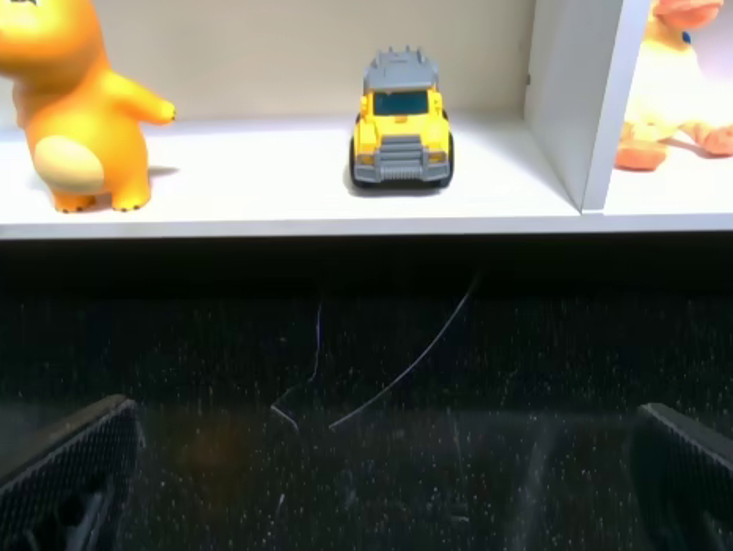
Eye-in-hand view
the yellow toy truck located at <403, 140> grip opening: 5.6 centimeters
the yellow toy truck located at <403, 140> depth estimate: 30.7 centimeters
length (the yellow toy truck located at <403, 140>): 8.2 centimeters
